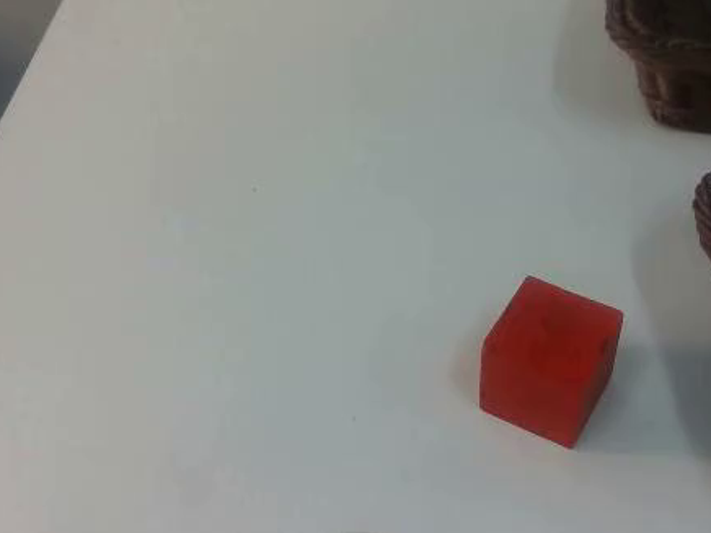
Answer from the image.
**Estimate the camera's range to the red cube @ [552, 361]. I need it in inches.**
about 16.9 inches

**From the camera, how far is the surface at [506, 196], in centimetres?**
about 57.1 centimetres

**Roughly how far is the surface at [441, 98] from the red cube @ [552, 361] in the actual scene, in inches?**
about 10.1 inches

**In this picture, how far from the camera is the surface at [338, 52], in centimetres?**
about 67.6 centimetres

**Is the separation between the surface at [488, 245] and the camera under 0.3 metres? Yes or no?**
no

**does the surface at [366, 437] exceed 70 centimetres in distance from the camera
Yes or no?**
no

